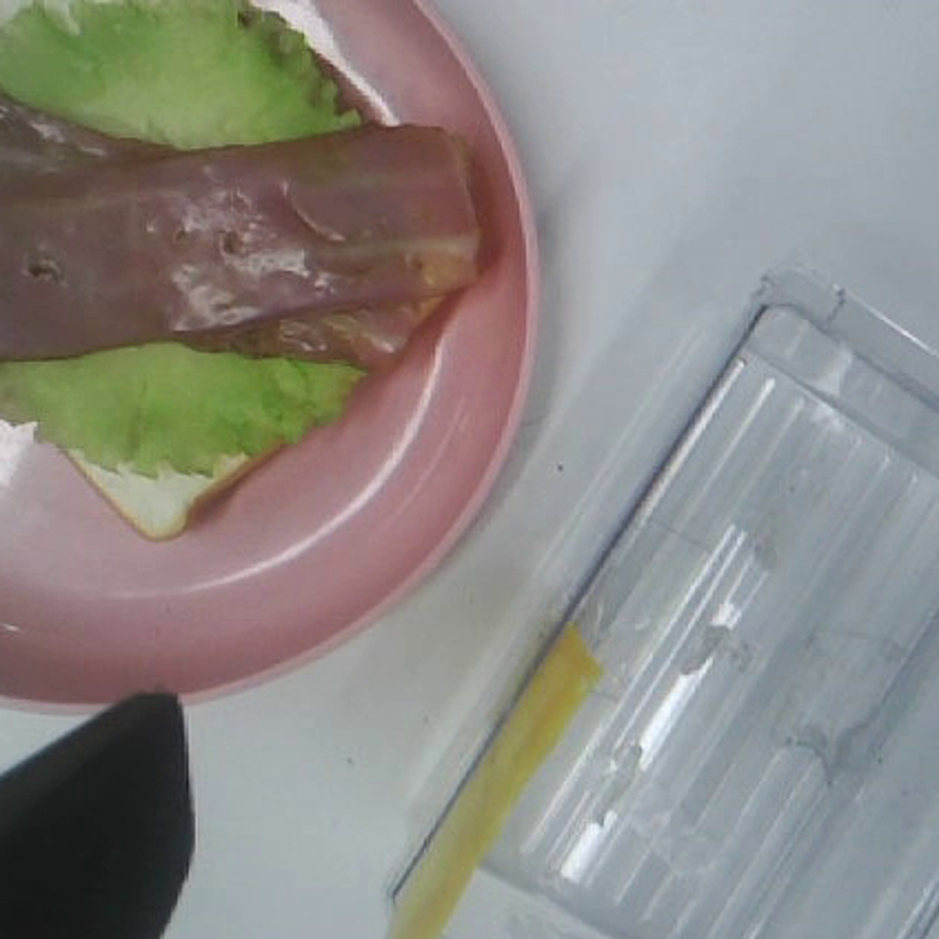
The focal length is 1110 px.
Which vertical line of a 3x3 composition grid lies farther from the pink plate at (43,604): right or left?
right
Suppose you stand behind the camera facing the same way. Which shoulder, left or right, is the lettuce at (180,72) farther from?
right
